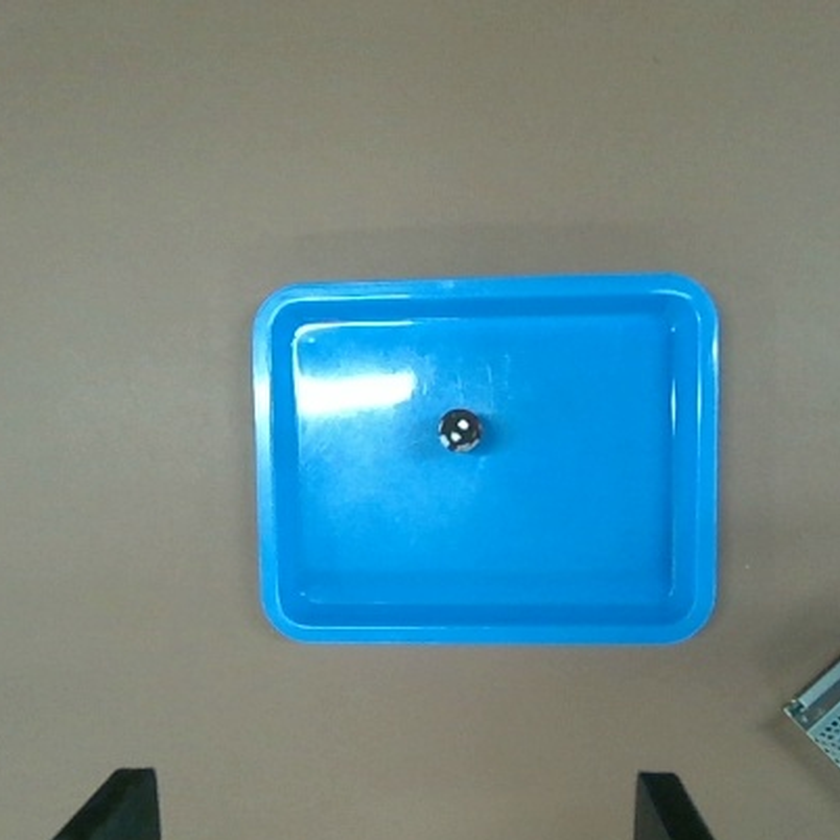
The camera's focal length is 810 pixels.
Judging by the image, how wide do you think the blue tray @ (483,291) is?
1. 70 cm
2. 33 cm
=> 2.
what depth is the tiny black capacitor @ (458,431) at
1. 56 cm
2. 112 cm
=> 1.
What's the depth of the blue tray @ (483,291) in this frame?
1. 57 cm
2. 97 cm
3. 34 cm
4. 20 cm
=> 1.
